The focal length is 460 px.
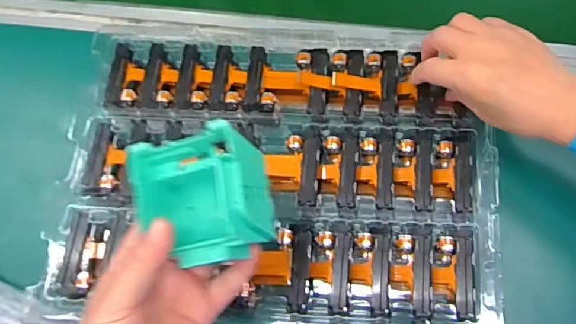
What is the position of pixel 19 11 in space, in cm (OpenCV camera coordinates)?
(-29.2, -16.9, 56.8)

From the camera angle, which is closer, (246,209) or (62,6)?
(246,209)

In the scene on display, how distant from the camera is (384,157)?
1.294 feet

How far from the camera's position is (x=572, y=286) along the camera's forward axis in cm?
37.3

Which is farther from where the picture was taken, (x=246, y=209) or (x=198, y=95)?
(x=198, y=95)

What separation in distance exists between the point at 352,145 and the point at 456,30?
131 mm

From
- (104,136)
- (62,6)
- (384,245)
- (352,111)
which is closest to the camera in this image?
(384,245)

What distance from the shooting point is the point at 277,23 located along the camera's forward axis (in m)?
0.490

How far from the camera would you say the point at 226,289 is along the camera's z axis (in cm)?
32.2

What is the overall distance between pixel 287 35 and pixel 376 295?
26.0 cm

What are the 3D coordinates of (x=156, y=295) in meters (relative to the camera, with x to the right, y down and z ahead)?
(-0.076, 0.080, 0.302)

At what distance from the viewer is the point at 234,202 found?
0.276 metres

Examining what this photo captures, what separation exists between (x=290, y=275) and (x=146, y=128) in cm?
19.0

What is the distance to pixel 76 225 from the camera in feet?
1.420

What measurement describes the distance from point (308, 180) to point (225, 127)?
5.46 inches

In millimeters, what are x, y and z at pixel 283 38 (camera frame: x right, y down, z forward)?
(-2, -121, 458)

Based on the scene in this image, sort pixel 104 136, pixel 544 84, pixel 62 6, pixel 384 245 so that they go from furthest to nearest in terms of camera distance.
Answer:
pixel 62 6
pixel 104 136
pixel 384 245
pixel 544 84

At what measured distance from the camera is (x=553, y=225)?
402 mm

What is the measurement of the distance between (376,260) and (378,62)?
0.591 ft

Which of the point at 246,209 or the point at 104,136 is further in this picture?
the point at 104,136

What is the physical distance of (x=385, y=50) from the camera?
42.8 cm

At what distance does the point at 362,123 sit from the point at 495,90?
0.125 meters

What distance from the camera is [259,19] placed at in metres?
0.519
